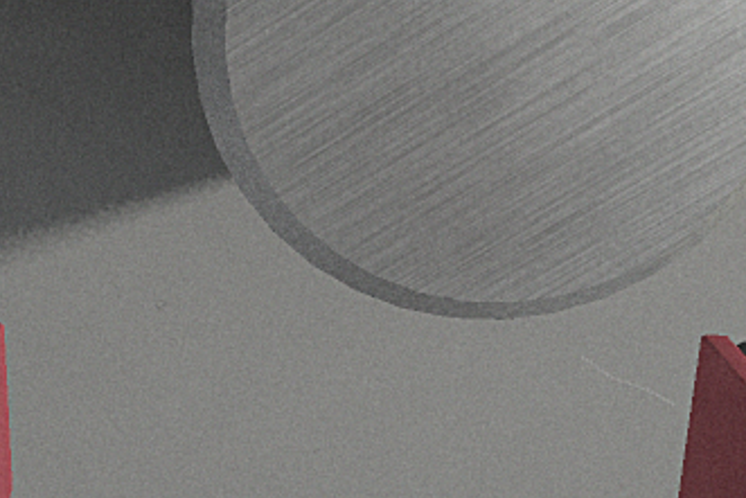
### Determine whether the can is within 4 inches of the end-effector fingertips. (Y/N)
Y

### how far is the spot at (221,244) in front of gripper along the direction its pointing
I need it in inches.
roughly 5.6 inches

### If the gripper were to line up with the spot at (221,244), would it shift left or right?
left

